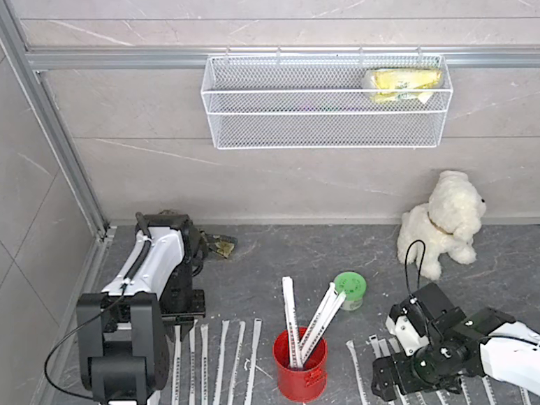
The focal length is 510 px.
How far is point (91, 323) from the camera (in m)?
0.608
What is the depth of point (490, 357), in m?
0.610
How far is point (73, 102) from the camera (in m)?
1.018
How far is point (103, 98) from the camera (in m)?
1.020
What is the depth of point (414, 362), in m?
0.777
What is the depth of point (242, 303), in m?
1.084
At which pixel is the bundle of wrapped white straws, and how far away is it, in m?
(299, 347), 0.911 m
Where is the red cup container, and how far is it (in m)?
(301, 385), 0.885 m
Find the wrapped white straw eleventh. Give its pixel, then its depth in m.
(218, 383), 0.962 m
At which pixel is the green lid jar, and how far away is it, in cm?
(353, 283), 105.3 cm
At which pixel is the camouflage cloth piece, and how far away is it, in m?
(224, 246), 1.165 m
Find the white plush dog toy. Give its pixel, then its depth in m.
(446, 223), 1.017 m
